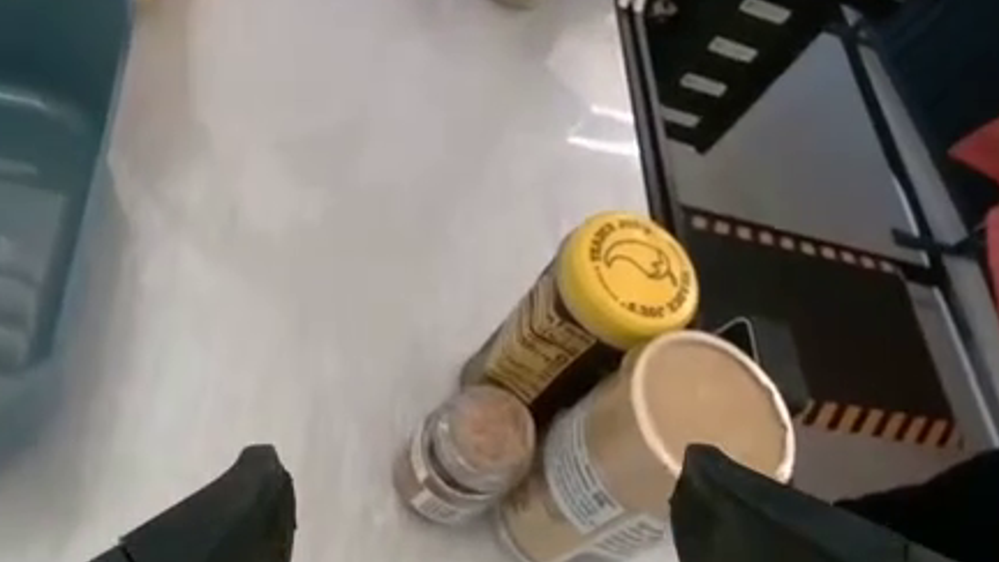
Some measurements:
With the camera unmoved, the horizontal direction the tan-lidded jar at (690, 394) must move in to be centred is left.
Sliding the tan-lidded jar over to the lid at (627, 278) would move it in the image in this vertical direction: up.
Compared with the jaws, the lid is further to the right in the image.
